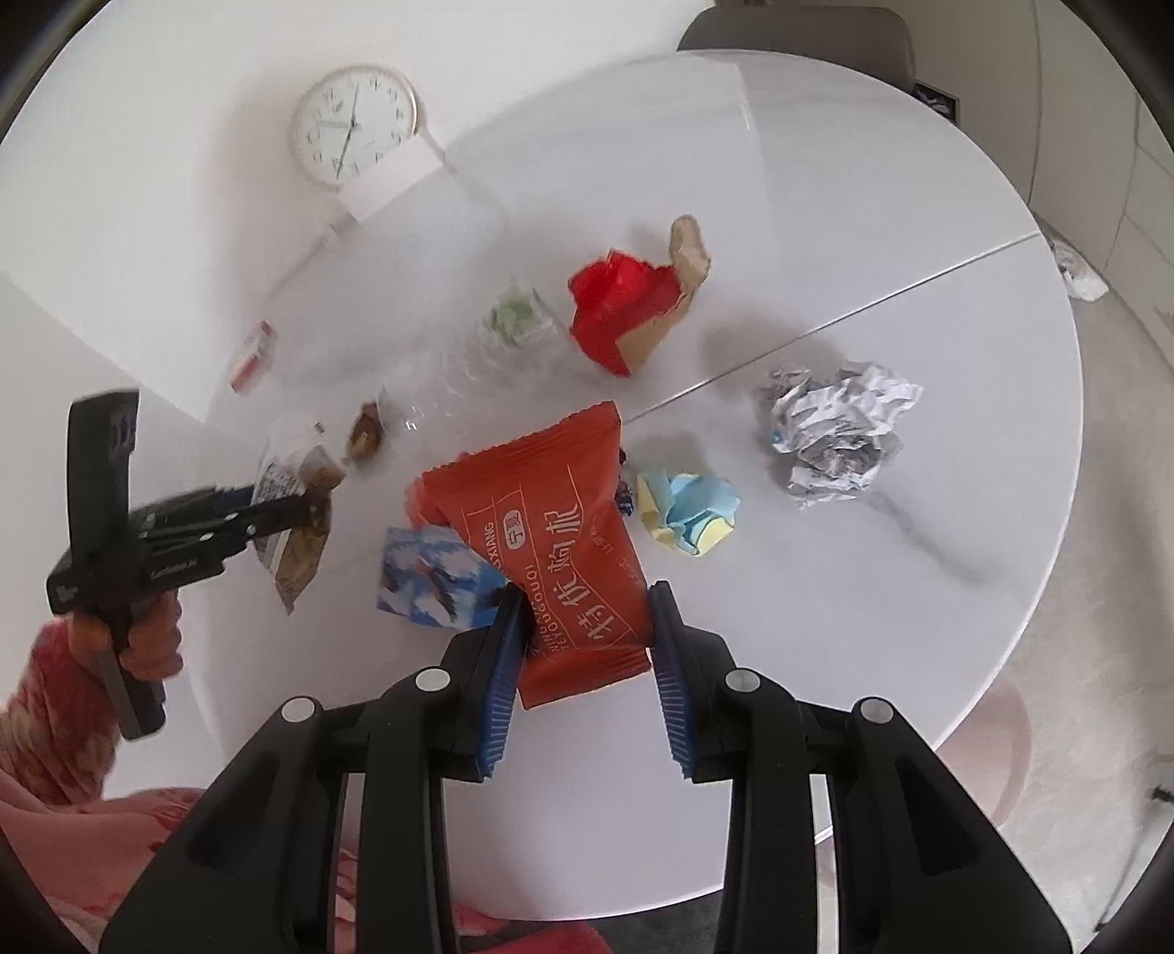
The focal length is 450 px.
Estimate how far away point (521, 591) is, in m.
0.115
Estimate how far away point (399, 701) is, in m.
0.069
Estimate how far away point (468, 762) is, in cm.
6.4
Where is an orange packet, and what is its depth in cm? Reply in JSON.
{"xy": [558, 544], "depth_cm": 11.6}
